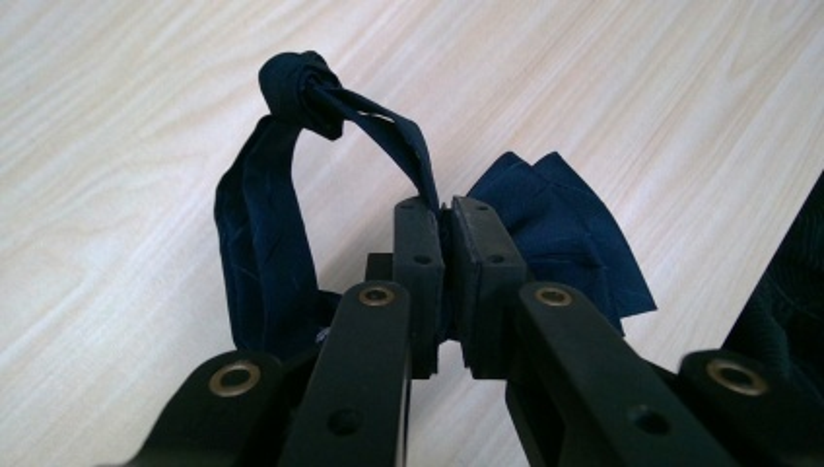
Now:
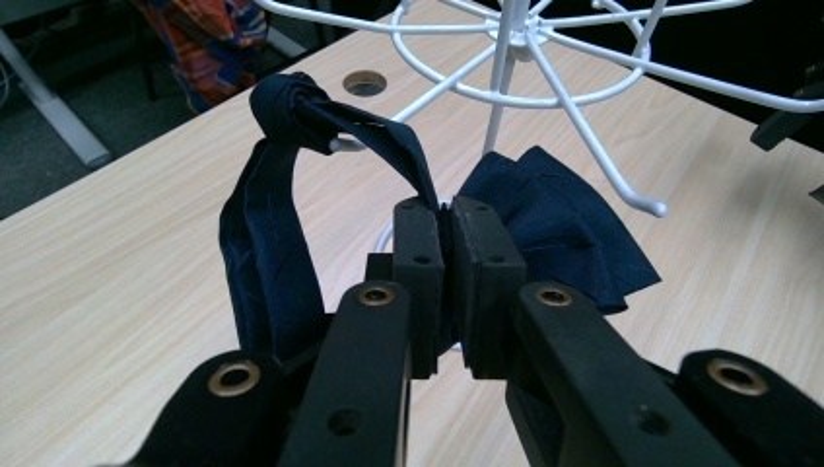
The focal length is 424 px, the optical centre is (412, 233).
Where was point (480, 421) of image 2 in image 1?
[384, 47]
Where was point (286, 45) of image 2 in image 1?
out of view
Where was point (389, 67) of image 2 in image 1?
out of view
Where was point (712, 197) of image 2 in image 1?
out of view
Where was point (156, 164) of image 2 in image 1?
out of view
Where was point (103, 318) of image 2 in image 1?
out of view
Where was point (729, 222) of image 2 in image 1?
out of view
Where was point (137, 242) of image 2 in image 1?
out of view
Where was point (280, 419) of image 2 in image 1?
on the gripper
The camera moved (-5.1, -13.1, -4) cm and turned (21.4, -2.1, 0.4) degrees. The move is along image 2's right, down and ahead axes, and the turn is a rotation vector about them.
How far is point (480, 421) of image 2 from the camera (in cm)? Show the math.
Same point in image 1: (384, 47)
Lens distortion: small
Corrected for the turn = (384, 47) rotated by (-21.4, 2.1, -0.4) degrees = (401, 216)
Parallax in y = 216 - 421 = -205 px
Pixels from centre = 216 - 233 = -17 px
Depth = (focal length * move down - pixels from centre * move ahead) / parallax = (424 * (-13.1) - (-17) * (-4)) / (-205) = (-5554.4 - 68) / (-205) = -5622.4 / (-205) = 27.4 cm
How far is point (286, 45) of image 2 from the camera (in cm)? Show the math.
Same point in image 1: out of view, so can't triangulate
Estimated depth: about 157.2 cm
